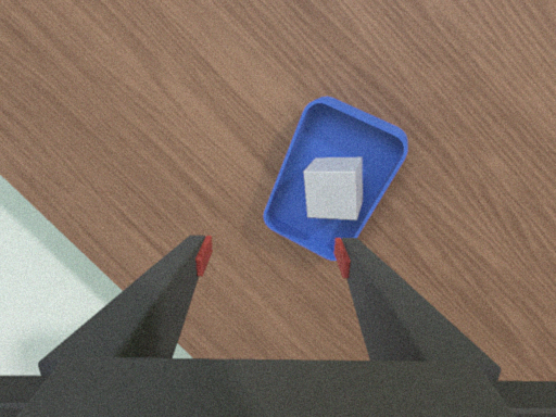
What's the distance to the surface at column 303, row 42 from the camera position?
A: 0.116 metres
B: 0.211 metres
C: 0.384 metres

B

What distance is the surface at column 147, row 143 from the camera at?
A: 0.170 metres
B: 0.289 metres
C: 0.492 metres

B

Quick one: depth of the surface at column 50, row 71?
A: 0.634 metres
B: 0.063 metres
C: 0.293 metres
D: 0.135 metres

C

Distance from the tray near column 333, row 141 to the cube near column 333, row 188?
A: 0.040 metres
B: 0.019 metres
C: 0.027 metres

A

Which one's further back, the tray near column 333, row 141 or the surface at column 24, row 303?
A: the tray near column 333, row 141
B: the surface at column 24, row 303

B

